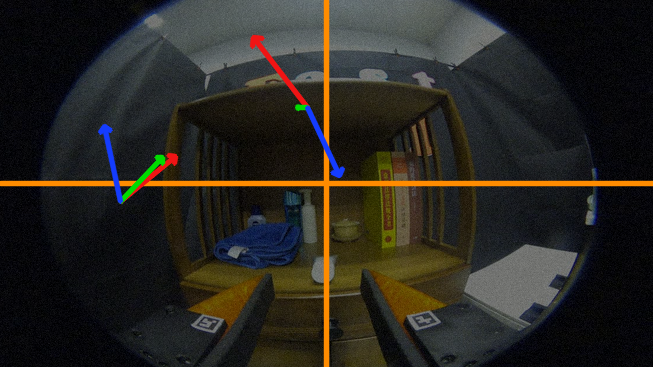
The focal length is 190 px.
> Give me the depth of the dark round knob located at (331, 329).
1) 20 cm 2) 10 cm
1
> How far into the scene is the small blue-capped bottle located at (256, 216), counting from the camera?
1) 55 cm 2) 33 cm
1
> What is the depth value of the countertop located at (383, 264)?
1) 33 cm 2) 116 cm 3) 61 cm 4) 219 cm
1
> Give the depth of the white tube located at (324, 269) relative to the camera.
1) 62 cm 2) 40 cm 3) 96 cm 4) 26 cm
4
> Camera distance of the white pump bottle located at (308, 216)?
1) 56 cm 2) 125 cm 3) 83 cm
1
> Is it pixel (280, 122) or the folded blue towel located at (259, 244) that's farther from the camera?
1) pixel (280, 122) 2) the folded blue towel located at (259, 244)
1
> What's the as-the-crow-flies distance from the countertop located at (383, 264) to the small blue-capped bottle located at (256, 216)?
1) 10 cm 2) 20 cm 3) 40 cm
3
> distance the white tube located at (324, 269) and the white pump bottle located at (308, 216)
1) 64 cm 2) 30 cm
2
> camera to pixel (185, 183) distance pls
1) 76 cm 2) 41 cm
1
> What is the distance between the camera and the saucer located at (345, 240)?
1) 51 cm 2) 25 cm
1
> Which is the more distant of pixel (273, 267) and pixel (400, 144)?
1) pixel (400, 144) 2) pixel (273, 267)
1
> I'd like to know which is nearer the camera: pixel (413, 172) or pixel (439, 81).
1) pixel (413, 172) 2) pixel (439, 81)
1
